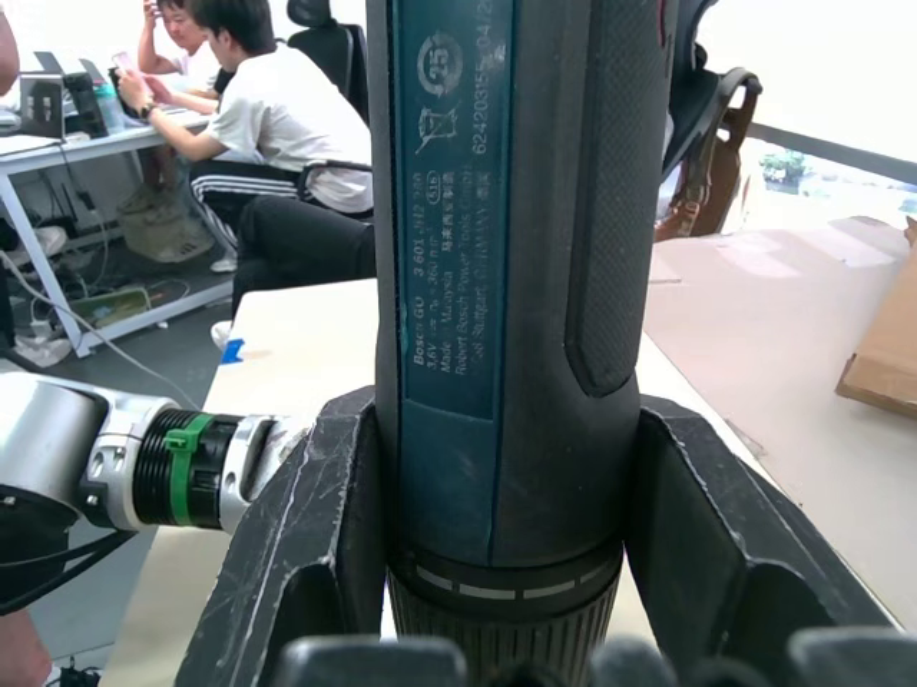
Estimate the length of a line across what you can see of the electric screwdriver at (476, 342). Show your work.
True size ≈ 3.2 cm
Opposite edges: (380, 342), (638, 342)
Size in pixels = 638 − 380 = 258 px
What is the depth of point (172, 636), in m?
0.29
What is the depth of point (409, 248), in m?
0.06
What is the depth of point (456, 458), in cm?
6.9
